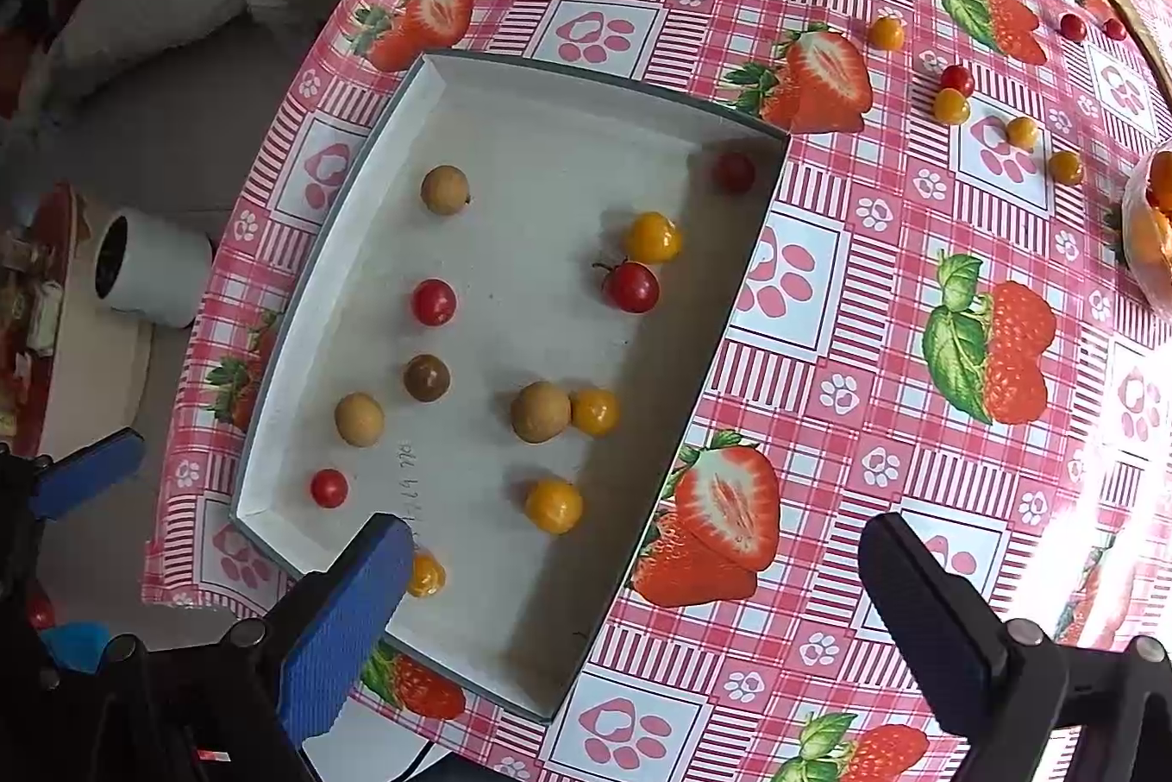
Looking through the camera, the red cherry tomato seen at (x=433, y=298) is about 24.1 centimeters away.
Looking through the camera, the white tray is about 26.3 centimeters away.
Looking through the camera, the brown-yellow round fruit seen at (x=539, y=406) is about 22.5 centimeters away.
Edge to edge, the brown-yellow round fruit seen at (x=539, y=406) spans 2.6 centimeters.
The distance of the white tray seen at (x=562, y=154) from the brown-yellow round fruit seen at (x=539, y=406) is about 13.5 centimeters.
